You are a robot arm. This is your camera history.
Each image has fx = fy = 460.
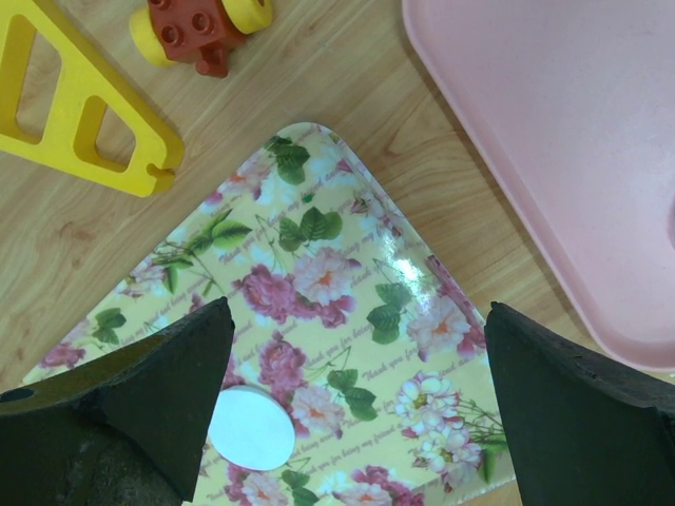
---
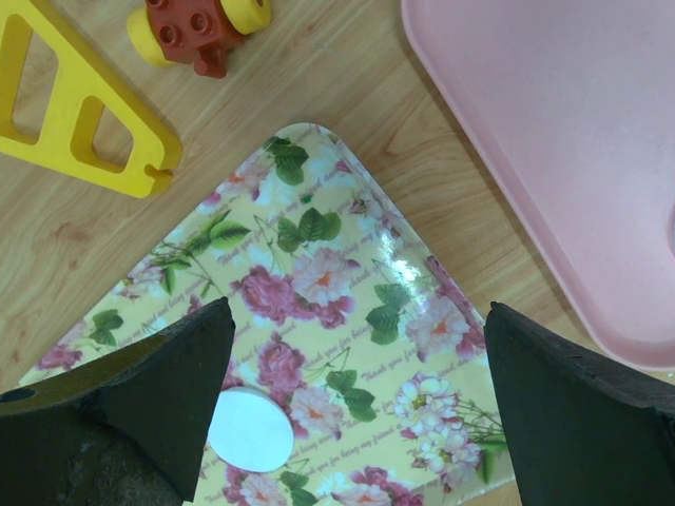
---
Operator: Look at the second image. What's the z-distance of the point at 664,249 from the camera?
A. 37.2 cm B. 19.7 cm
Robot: B. 19.7 cm
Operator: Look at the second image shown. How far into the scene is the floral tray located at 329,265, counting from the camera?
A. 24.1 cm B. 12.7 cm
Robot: A. 24.1 cm
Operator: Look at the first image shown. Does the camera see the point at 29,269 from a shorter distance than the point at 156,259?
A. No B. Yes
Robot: A. No
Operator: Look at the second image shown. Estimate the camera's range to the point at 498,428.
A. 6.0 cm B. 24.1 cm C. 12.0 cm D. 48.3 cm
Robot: B. 24.1 cm
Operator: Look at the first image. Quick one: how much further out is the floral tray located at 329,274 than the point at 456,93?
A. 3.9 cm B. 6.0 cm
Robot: A. 3.9 cm
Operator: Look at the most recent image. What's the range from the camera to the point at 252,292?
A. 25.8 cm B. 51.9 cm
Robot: A. 25.8 cm
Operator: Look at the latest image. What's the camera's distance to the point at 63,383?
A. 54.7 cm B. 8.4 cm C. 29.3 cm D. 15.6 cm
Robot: B. 8.4 cm
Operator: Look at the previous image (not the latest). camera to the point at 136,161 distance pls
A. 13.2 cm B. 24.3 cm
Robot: B. 24.3 cm
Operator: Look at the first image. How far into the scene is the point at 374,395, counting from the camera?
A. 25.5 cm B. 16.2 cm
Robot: A. 25.5 cm
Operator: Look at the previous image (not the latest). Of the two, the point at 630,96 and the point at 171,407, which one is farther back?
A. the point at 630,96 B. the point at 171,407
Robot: A. the point at 630,96
